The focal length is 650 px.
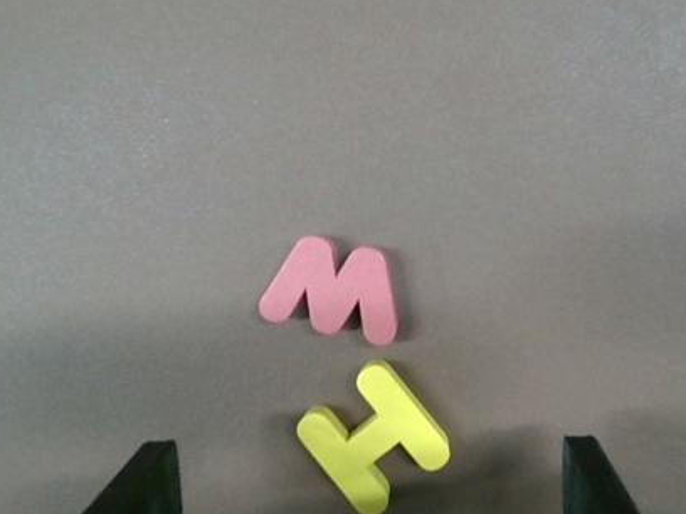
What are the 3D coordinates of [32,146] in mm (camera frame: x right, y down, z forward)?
(-86, -31, 189)

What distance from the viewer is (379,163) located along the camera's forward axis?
0.17m

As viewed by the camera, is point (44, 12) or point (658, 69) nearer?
point (658, 69)

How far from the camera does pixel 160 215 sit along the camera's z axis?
184 mm

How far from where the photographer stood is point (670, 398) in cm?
16.3

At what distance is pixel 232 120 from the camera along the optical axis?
0.583 ft

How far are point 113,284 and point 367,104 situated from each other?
3.37 inches

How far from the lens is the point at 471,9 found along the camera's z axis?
16.4cm

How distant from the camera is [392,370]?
0.17m

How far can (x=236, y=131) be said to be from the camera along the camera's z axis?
178mm

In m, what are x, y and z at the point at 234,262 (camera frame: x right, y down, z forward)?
(-0.029, 0.001, 0.181)

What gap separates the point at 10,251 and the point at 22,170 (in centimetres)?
2.3

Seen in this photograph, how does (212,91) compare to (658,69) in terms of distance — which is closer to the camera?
(658,69)

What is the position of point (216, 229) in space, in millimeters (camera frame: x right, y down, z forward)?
(-34, -8, 181)

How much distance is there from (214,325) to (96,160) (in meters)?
0.06

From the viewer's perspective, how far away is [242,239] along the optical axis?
180 mm

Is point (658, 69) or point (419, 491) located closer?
point (658, 69)

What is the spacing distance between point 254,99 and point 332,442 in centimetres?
9.3

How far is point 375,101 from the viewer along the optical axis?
0.560 ft

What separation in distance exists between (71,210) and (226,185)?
4.5 centimetres
